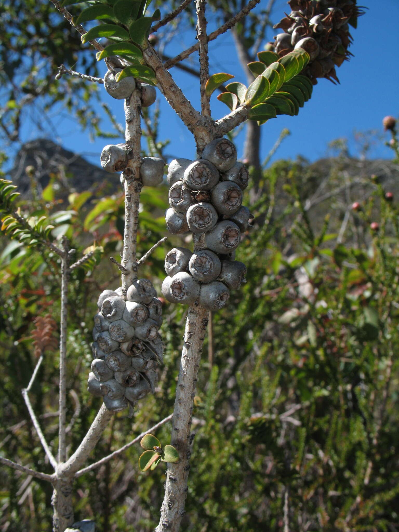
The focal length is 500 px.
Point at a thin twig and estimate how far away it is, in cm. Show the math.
Position in the image: (124, 447)
Edges: (75, 475), (173, 415)
Size in pixels = √((173 - 75)² + (475 - 415)²) = 115 px
True size ≈ 4.1 cm
Distance from the camera = focal length · true size / size in pixels = 500 · 4.1 / 115 = 17.8 cm
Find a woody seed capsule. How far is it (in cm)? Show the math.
Position in the image: (205, 266)
Edges: (197, 251), (212, 280)
Size in pixels = √((212 - 197)² + (280 - 251)²) = 33 px
True size ≈ 1.0 cm
Distance from the camera = focal length · true size / size in pixels = 500 · 1.0 / 33 = 15.2 cm
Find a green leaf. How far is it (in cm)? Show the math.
Position in the image: (105, 32)
Edges: (82, 35), (126, 31)
Size in pixels = √((126 - 82)² + (35 - 31)²) = 44 px
True size ≈ 1.4 cm
Distance from the camera = focal length · true size / size in pixels = 500 · 1.4 / 44 = 15.9 cm
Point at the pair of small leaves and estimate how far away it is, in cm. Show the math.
Position in the image: (155, 453)
Edges: (142, 452), (178, 454)
Size in pixels = √((178 - 142)² + (454 - 452)²) = 36 px
True size ≈ 1.1 cm
Distance from the camera = focal length · true size / size in pixels = 500 · 1.1 / 36 = 15.3 cm
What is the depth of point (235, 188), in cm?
15.6
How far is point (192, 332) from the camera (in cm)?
16.1
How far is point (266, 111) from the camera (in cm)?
17.3
